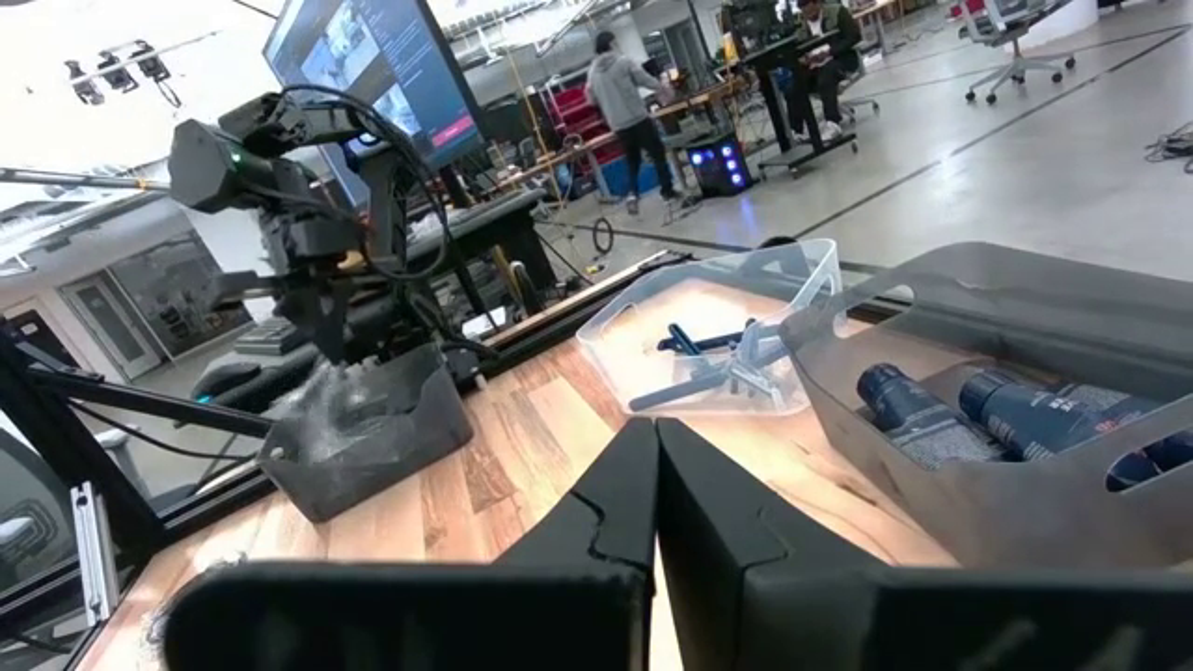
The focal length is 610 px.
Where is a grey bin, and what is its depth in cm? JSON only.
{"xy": [403, 383], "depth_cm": 68.6}
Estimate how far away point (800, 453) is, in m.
0.390
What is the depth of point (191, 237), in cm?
397.8
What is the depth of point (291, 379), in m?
1.099
